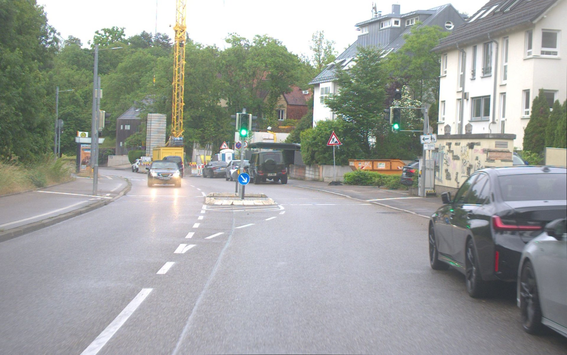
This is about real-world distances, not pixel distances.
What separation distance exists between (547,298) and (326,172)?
2239 inches

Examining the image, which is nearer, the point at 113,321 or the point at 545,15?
the point at 113,321

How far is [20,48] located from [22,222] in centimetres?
3175

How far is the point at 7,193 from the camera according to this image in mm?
30694

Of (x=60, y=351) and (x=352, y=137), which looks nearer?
(x=60, y=351)

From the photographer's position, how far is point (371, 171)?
2209 inches

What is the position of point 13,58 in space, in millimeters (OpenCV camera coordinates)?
(-13416, -5716, 50630)

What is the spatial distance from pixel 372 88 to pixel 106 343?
185 ft

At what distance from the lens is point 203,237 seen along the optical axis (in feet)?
63.2

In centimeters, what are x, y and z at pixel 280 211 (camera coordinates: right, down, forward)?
(-2, 105, 2844)

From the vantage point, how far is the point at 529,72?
48.3m

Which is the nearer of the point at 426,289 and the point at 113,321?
the point at 113,321

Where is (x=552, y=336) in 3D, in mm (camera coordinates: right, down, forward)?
(2317, 1375, 8643)

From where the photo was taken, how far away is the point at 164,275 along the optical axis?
1310cm

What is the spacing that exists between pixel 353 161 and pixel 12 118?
28.1m

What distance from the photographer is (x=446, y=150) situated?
38.4 meters

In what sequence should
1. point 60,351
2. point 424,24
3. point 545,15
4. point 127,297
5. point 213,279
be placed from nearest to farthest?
1. point 60,351
2. point 127,297
3. point 213,279
4. point 545,15
5. point 424,24

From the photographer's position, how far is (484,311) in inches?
404

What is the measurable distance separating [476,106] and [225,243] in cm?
4052

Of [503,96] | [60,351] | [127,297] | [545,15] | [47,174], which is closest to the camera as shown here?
[60,351]

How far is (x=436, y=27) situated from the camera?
70.7 meters

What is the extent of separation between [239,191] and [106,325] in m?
30.9

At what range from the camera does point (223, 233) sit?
20.2 metres
